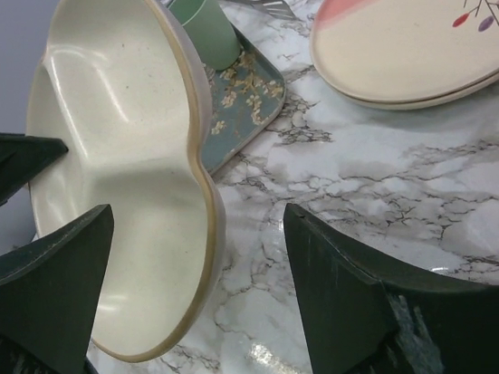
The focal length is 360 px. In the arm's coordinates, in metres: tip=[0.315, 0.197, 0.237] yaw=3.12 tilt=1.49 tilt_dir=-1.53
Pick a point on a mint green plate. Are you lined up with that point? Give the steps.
Mint green plate: at (248, 90)
Spot straight below the gripper: (366, 306)
Offset right in the image ≈ -0.082 m
Offset up in the image ≈ 0.294 m
Image right, in the arm's axes = (cos(yaw), sin(yaw)) = (cos(3.12), sin(3.12)) = (-1.000, 0.022)
Image up, in the arm's axes = (-sin(yaw), cos(yaw)) = (-0.022, -1.000)
Move = offset right × image right + offset up × image up = -0.082 × (-1.000, 0.022) + 0.294 × (-0.022, -1.000) = (0.076, -0.296) m
Goal = tip + move = (0.315, 0.197) + (0.076, -0.296) = (0.391, -0.099) m
Distance to move = √(0.076² + (-0.296)²) = 0.306 m
Lined up (within 0.02 m)? 0.306 ≥ 0.02, so no
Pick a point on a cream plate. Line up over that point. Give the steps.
Cream plate: at (119, 91)
Spot straight below the gripper: (366, 306)
Offset right in the image ≈ -0.050 m
Offset up in the image ≈ 0.092 m
Image right, in the arm's axes = (cos(yaw), sin(yaw)) = (cos(3.12), sin(3.12)) = (-1.000, 0.022)
Image up, in the arm's axes = (-sin(yaw), cos(yaw)) = (-0.022, -1.000)
Move = offset right × image right + offset up × image up = -0.050 × (-1.000, 0.022) + 0.092 × (-0.022, -1.000) = (0.048, -0.093) m
Goal = tip + move = (0.315, 0.197) + (0.048, -0.093) = (0.363, 0.104) m
Distance to move = √(0.048² + (-0.093)²) = 0.105 m
Already lined up (within 0.02 m)? 0.105 ≥ 0.02, so no
